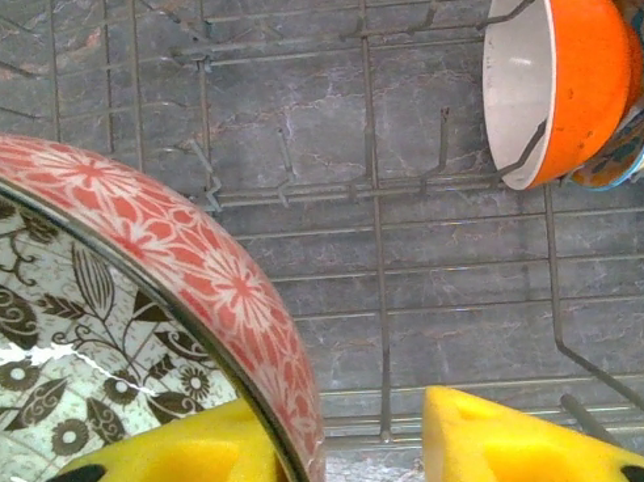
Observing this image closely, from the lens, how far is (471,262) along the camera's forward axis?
35.2 centimetres

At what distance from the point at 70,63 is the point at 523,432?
0.415 meters

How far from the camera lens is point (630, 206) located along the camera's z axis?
31.3 cm

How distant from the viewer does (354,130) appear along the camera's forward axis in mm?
361

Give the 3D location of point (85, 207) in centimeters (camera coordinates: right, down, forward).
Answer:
(-3.2, -0.5, 7.3)

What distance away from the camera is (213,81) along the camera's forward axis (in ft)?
1.228

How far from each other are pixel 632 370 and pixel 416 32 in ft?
0.918

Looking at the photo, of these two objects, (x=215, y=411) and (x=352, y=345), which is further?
(x=352, y=345)

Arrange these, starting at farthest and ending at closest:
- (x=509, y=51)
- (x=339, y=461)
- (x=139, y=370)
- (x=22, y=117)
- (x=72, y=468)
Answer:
(x=22, y=117) > (x=339, y=461) > (x=509, y=51) > (x=139, y=370) > (x=72, y=468)

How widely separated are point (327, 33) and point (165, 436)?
1.112 ft

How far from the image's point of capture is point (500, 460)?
0.230 feet

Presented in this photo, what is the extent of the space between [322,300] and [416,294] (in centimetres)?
6.7

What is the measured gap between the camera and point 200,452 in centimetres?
7.4

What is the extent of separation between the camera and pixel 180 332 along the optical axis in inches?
4.92

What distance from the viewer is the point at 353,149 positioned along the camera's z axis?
36.2 cm

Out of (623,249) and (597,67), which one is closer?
(597,67)

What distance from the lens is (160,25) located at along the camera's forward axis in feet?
1.242

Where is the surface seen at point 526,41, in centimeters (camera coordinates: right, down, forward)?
(12.0, -11.8, 28.7)

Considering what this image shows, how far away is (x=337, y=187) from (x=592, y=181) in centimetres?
16.6

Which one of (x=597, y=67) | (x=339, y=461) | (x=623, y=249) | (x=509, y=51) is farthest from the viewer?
(x=339, y=461)

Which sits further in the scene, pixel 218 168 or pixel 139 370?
pixel 218 168

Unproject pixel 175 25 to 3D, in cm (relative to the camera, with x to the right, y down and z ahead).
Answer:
(-10.7, -15.9, 37.7)

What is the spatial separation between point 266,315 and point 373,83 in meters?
0.307
